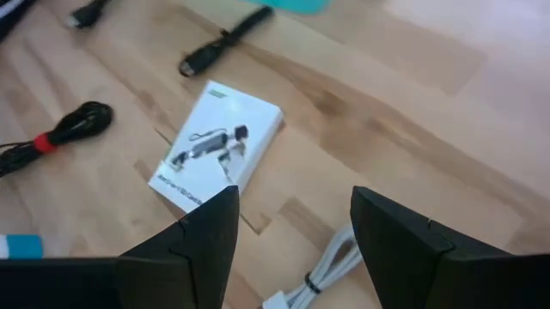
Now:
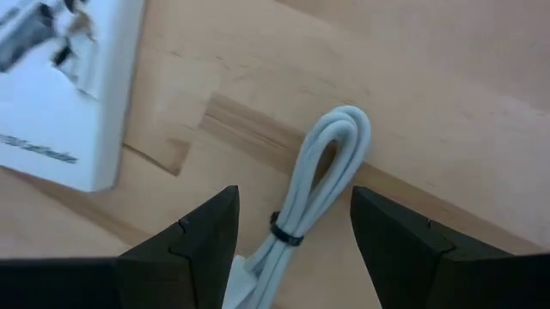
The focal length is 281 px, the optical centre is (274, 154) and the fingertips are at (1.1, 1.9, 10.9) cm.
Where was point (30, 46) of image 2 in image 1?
[211, 150]
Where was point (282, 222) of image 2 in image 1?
[312, 277]
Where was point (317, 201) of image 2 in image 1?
[334, 271]
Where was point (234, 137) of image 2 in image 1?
[296, 222]
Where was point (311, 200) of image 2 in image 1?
[330, 270]
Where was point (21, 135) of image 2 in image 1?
[189, 190]
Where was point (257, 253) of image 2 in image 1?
[293, 292]
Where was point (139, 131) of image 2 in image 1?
[246, 205]
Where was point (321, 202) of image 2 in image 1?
[336, 273]
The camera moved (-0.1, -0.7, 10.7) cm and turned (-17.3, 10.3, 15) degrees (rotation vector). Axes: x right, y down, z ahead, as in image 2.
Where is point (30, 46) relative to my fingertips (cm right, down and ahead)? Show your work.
In image 1: (211, 150)
Lens distortion: small
With the camera's turn undone = (211, 150) rotated by (17.3, -10.3, -15) degrees = (141, 86)
Disparity in x = 141 − 30 = 111 px
Pixels from centre = 141 − 274 = -133 px
Depth = (focal length × move right − pixels from centre × move ahead) ÷ disparity = (281 × (-0.1) − (-133) × 10.7) ÷ 111 = (-28.1 − (-1423.1)) ÷ 111 = 1395 ÷ 111 = 12.6 cm
Right of the camera = (x − centre x) × depth ÷ focal length = (30 − 274) × 12.6 ÷ 281 = -10.9 cm
Down from the camera = (y − centre y) × depth ÷ focal length = (46 − 154) × 12.6 ÷ 281 = -4.8 cm
From the fingertips = (right, down, depth) − fingertips = (-10.9, -4.8, 12.6) − (1.1, 1.9, 10.9) = (-12.0, -6.7, 1.7) cm
Between the fingers? no
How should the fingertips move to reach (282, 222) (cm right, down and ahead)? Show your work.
In image 1: (312, 277)
Lens distortion: small
With the camera's turn undone = (312, 277) rotated by (17.3, -10.3, -15) degrees = (278, 179)
Disparity in y = 179 − 222 = -43 px
Pixels from centre = 179 − 154 = 25 px
Depth = (focal length × move down − pixels from centre × move ahead) ÷ disparity = (281 × (-0.7) − 25 × 10.7) ÷ (-43) = (-196.7 − 267.5) ÷ (-43) = -464.2 ÷ (-43) = 10.8 cm
Right of the camera = (x − centre x) × depth ÷ focal length = (282 − 274) × 10.8 ÷ 281 = 0.3 cm
Down from the camera = (y − centre y) × depth ÷ focal length = (222 − 154) × 10.8 ÷ 281 = 2.6 cm
From the fingertips = (right, down, depth) − fingertips = (0.3, 2.6, 10.8) − (1.1, 1.9, 10.9) = (-0.8, 0.7, -0.1) cm
Between the fingers? yes
